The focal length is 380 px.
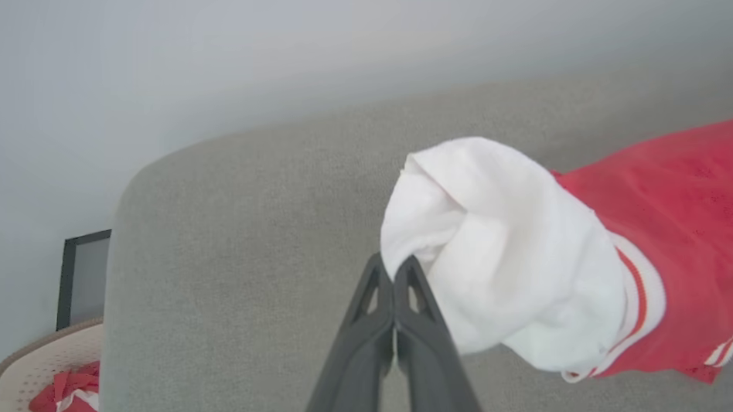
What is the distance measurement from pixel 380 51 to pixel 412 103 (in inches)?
3.91

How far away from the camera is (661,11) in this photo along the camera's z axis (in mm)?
495

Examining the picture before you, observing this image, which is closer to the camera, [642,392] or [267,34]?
[642,392]

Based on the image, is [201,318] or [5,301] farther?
[5,301]

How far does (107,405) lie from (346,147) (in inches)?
13.26

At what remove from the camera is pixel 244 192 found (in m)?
0.419

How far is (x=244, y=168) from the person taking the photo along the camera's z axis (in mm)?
434

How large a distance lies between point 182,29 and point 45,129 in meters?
0.254

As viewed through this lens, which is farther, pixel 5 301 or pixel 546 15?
pixel 5 301

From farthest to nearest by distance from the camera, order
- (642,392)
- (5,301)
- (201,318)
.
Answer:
(5,301)
(201,318)
(642,392)

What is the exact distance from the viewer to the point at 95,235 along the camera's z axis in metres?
0.806

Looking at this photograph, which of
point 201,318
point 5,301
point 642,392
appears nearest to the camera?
point 642,392

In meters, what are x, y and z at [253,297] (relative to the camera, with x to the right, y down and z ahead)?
(-0.105, 0.086, 0.366)

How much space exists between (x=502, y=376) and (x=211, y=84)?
0.461m

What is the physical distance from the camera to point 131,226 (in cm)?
43.1

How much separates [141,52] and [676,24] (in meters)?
0.740

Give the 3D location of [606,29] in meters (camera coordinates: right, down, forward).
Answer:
(0.350, -0.259, 0.510)

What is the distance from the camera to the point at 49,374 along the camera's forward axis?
0.627m

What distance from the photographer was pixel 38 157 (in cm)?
55.2

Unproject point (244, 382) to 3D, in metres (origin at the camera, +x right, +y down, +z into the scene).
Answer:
(-0.105, 0.153, 0.338)

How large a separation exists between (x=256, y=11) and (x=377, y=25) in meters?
0.137

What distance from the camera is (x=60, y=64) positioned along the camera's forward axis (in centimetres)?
42.1

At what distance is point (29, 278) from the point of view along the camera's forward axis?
2.331 ft
